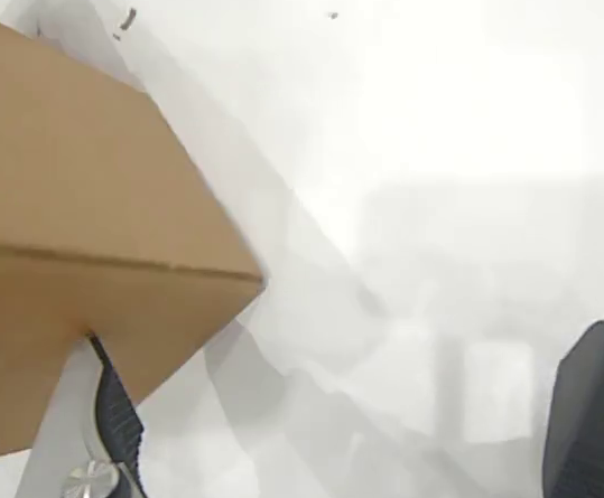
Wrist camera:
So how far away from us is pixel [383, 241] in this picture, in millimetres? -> Around 139 millimetres.
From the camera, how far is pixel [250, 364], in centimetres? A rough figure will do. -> 15 centimetres.
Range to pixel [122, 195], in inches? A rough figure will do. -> Looks like 5 inches.
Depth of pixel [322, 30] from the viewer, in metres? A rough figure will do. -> Approximately 0.16 metres.
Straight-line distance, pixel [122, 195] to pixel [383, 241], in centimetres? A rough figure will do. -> Best guess: 6 centimetres.
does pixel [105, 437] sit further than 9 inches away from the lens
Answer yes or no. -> no
